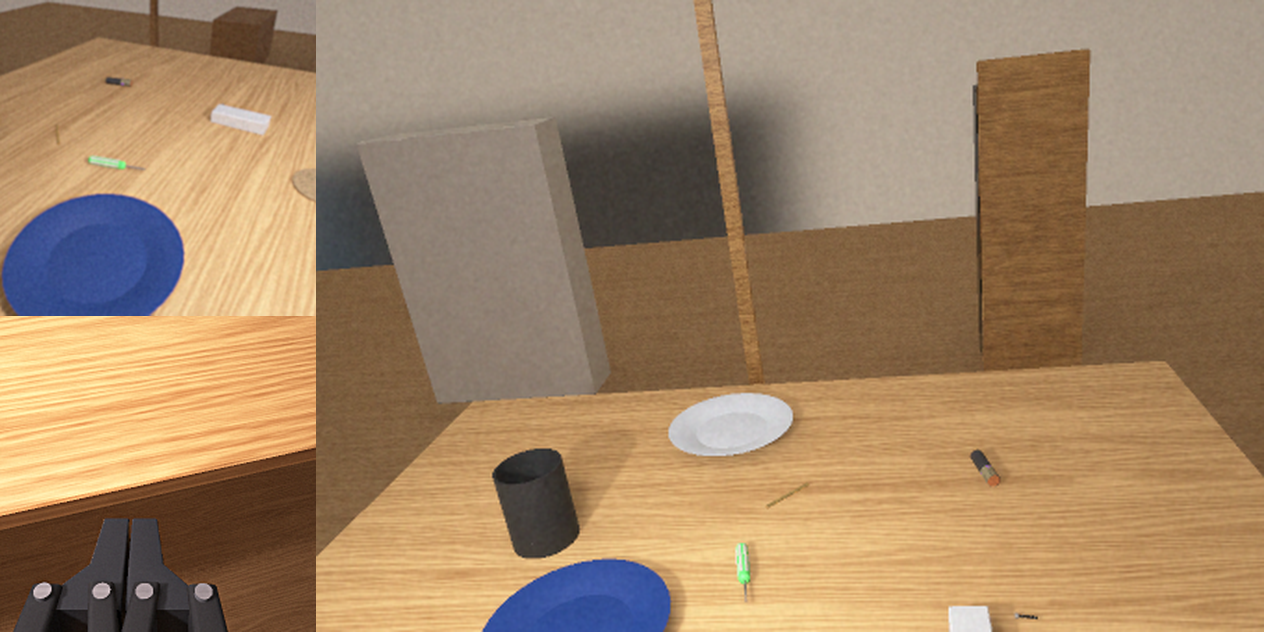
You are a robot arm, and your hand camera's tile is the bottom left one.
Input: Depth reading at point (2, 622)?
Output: Looks like 95.1 centimetres.
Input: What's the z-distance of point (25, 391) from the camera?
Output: Point (25, 391) sits about 30.6 centimetres away.
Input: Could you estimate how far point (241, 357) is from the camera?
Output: It's 33.8 centimetres away.
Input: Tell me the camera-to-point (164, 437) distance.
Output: Maybe 29.4 centimetres.
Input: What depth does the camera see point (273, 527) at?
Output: Its depth is about 110.2 centimetres.
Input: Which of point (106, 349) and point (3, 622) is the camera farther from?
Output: Point (3, 622) is further.
